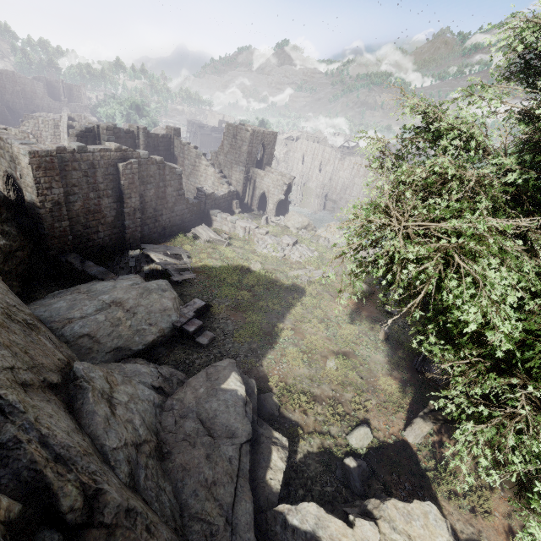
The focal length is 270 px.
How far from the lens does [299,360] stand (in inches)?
516

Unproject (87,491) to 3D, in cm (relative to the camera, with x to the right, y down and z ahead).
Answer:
(-302, 365, 446)

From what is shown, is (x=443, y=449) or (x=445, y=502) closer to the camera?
(x=445, y=502)

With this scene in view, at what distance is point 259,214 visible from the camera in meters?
37.0

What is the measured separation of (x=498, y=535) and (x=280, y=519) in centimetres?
709

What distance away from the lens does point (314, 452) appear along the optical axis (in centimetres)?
958

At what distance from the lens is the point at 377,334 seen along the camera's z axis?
52.5 ft

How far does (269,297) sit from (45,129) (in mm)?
40222

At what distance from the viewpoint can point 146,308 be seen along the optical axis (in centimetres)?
1312

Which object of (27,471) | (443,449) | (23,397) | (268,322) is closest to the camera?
(27,471)

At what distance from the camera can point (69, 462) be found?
466cm

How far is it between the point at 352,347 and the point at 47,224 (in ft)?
60.5

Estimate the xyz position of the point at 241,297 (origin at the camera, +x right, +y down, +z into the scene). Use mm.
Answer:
(-1900, 1735, 17625)

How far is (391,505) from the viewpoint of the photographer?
21.6 feet

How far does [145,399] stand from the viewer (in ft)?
28.1

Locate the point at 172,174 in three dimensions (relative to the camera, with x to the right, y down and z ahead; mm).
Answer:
(-8172, -8030, 22641)

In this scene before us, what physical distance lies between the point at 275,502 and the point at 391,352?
33.4 feet

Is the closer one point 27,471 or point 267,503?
point 27,471

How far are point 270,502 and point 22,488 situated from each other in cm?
561

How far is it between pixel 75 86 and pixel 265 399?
106 meters

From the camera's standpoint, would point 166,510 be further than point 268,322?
No

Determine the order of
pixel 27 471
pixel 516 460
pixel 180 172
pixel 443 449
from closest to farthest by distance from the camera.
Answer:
pixel 516 460 < pixel 27 471 < pixel 443 449 < pixel 180 172

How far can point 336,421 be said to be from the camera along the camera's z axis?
34.5 feet
